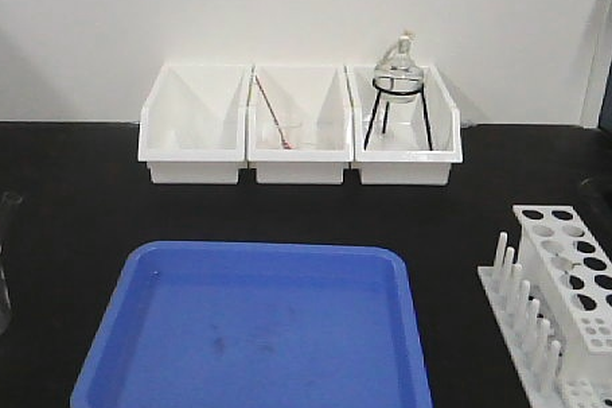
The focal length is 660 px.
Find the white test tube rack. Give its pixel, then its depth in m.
(573, 322), 0.620 m
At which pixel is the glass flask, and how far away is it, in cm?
(400, 74), 101.8 cm
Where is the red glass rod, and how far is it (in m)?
(275, 116), 1.144 m
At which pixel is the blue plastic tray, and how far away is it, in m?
(210, 333), 0.725 m
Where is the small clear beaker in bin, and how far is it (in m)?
(277, 133), 1.114 m
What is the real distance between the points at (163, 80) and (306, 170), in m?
0.313
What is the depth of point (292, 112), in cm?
116.1
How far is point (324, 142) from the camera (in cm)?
110.0
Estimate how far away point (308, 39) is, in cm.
112.2
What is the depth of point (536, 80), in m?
1.154
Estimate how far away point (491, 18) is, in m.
1.104
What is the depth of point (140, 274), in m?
0.784
